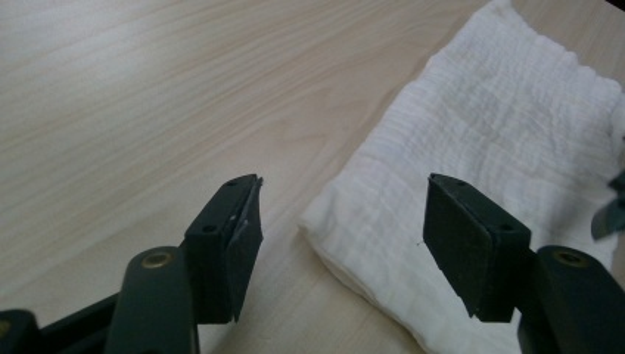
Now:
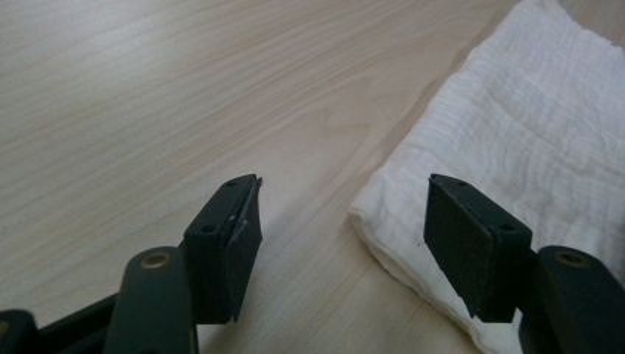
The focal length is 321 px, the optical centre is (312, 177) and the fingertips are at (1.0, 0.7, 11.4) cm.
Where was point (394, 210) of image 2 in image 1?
[343, 221]
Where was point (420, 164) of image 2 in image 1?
[371, 173]
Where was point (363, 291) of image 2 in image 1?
[314, 300]
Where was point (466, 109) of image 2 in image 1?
[420, 117]
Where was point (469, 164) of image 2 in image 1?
[420, 171]
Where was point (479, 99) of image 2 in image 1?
[434, 107]
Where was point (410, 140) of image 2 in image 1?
[363, 150]
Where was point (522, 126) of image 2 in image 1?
[476, 131]
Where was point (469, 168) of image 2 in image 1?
[420, 175]
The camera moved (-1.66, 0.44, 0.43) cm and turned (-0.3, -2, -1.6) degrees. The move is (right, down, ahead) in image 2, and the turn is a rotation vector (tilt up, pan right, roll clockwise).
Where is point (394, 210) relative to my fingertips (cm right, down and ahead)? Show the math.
Same point in image 1: (343, 221)
Lens distortion: small
Corrected for the turn = (343, 221) rotated by (0.3, 2, 1.6) degrees = (353, 220)
Shift in x = 353 - 394 = -41 px
Pixels from centre = 353 - 312 = 41 px
Depth = (focal length × move right - pixels from centre × move ahead) / shift = (321 × (-1.66) - 41 × 0.43) / (-41) = (-532.86 - 17.63) / (-41) = -550.49 / (-41) = 13.4 cm
Right of the camera = (x - centre x) × depth / focal length = (394 - 312) × 13.4 / 321 = 3.4 cm
Down from the camera = (y - centre y) × depth / focal length = (210 - 177) × 13.4 / 321 = 1.4 cm
From the fingertips = (right, down, depth) - fingertips = (3.4, 1.4, 13.4) - (1.0, 0.7, 11.4) = (2.4, 0.7, 2.0) cm
Between the fingers? no
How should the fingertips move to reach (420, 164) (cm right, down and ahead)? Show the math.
Same point in image 1: (371, 173)
Lens distortion: small
Corrected for the turn = (371, 173) rotated by (0.3, 2, 1.6) degrees = (383, 173)
Shift in x = 383 - 420 = -37 px
Pixels from centre = 383 - 312 = 71 px
Depth = (focal length × move right - pixels from centre × move ahead) / shift = (321 × (-1.66) - 71 × 0.43) / (-37) = (-532.86 - 30.53) / (-37) = -563.39 / (-37) = 15.2 cm
Right of the camera = (x - centre x) × depth / focal length = (420 - 312) × 15.2 / 321 = 5.1 cm
Down from the camera = (y - centre y) × depth / focal length = (164 - 177) × 15.2 / 321 = -0.6 cm
From the fingertips = (right, down, depth) - fingertips = (5.1, -0.6, 15.2) - (1.0, 0.7, 11.4) = (4.1, -1.3, 3.8) cm
Between the fingers? no
